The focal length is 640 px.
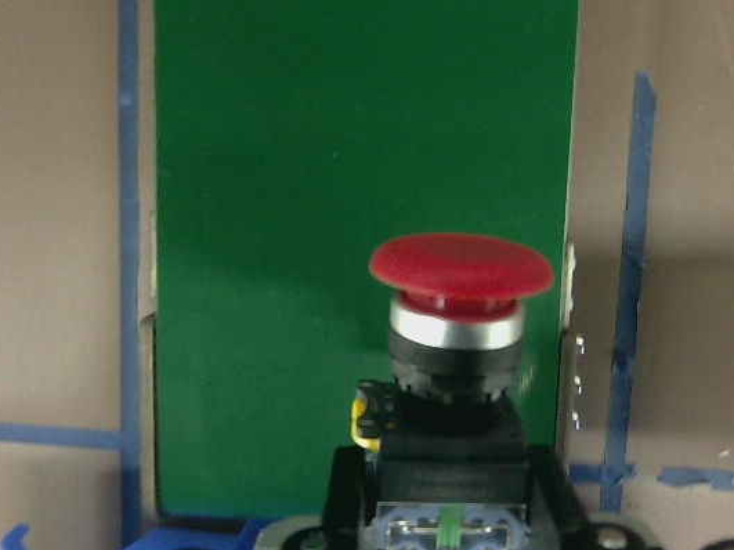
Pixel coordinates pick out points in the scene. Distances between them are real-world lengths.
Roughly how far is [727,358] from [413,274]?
0.212 metres

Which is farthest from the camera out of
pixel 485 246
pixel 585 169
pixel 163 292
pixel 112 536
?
pixel 112 536

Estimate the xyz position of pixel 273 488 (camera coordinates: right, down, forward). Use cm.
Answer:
(-3.4, 7.8, 23.9)

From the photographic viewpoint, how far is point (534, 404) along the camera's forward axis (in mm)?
222

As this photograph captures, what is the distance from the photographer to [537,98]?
0.675 ft

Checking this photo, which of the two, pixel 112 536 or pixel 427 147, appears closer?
pixel 427 147

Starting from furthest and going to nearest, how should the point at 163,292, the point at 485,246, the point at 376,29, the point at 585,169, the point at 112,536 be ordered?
the point at 112,536
the point at 585,169
the point at 163,292
the point at 376,29
the point at 485,246

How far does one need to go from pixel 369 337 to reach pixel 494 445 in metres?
0.093

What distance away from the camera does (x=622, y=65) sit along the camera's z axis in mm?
266

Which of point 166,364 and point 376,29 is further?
point 166,364

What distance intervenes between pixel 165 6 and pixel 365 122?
0.255ft

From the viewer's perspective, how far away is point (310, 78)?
0.214 metres

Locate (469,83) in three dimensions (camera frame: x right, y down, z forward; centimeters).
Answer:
(3.4, -6.3, 20.8)

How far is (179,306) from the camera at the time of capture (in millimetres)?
231

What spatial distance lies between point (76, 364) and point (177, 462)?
10.4 cm

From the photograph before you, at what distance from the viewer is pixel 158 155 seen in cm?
22.3

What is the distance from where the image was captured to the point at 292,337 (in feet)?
0.750

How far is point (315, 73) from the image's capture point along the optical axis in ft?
0.701

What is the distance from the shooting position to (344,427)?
0.761 ft

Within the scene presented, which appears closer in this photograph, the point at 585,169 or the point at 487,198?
the point at 487,198

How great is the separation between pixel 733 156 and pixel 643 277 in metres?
0.064

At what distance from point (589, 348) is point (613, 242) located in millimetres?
49

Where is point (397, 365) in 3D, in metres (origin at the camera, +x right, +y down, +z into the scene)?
(0.007, 0.021, 0.146)
